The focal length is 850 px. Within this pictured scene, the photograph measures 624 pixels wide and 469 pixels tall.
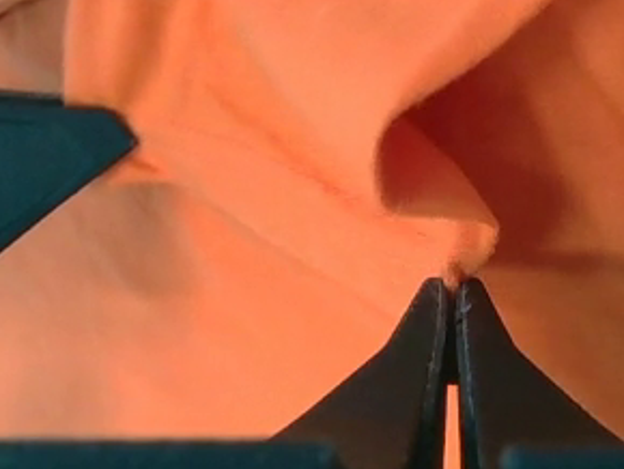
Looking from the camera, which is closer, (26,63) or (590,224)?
(590,224)

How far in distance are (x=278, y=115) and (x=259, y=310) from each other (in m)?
0.072

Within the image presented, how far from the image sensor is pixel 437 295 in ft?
0.432

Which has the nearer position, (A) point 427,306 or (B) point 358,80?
(A) point 427,306

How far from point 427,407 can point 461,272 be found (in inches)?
2.69

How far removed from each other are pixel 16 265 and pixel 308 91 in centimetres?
25.1

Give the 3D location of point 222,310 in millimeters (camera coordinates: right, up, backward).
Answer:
(-25, -22, -260)

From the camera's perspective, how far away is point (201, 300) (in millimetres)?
268

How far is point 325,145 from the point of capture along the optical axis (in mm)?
167

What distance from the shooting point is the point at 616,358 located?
0.502 feet

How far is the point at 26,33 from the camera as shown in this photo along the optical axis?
0.305 metres

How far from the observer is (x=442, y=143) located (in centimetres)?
17.0

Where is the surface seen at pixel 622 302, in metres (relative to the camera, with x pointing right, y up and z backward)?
(0.056, -0.013, -0.148)

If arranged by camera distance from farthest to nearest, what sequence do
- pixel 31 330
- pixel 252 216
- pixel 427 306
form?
pixel 31 330 → pixel 252 216 → pixel 427 306

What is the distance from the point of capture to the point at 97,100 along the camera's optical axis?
0.236 metres

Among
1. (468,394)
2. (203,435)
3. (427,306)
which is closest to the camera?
(468,394)

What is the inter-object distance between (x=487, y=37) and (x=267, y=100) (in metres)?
0.067

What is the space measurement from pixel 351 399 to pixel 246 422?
181 millimetres

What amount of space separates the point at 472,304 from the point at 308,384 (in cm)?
11.5

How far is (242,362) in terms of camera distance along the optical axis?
260 millimetres

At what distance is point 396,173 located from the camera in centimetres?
15.7

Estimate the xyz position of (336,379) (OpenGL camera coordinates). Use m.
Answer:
(0.007, -0.037, -0.223)

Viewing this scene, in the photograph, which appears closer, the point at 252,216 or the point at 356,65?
the point at 356,65
